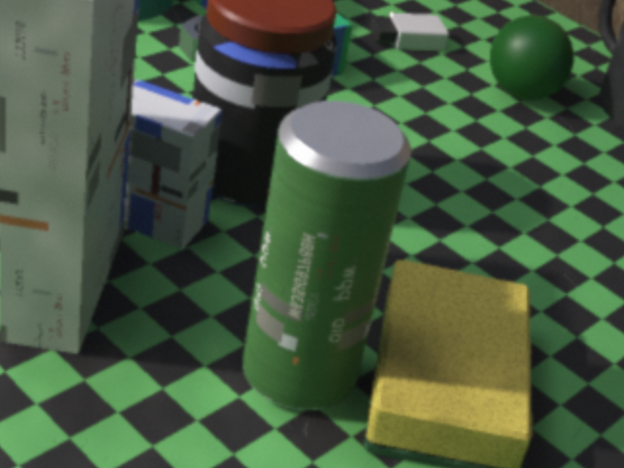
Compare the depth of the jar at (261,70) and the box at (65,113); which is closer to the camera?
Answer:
box
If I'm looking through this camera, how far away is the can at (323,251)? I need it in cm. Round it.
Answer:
46
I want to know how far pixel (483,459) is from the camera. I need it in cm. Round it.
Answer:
49
